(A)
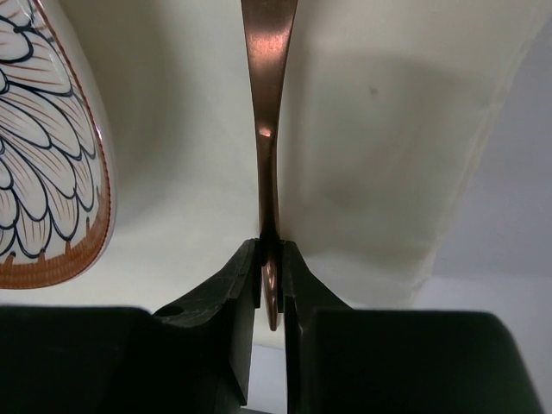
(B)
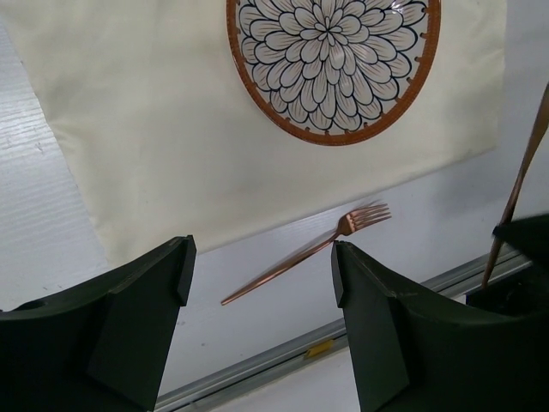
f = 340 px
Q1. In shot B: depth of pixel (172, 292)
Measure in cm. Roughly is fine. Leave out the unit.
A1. 13

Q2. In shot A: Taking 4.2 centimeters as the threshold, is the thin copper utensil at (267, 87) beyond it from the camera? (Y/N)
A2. Y.

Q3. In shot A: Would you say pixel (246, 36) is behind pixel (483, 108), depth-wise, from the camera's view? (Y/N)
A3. N.

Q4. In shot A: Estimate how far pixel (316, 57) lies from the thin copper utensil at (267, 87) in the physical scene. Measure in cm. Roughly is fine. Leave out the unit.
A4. 2

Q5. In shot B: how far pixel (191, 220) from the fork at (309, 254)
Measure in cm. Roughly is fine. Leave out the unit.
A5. 14

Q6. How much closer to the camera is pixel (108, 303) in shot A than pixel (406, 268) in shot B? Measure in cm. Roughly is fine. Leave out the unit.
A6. 23

